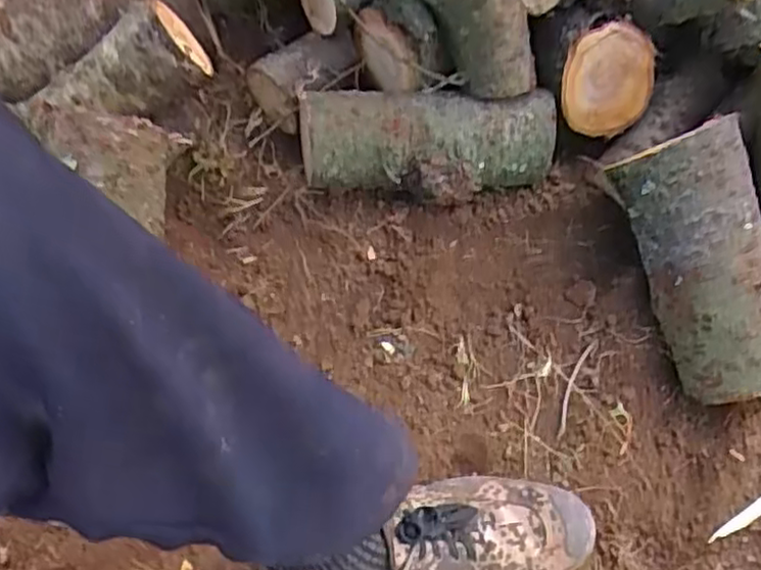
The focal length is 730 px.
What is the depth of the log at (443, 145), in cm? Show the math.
Endpoints: (300, 145), (556, 143)
Physical size ≈ 26.5 cm
Apparent size = √((556 - 300)² + (145 - 143)²) = 256 px
Distance = focal length · physical size / apparent size = 730 · 26.5 / 256 = 75.6 cm
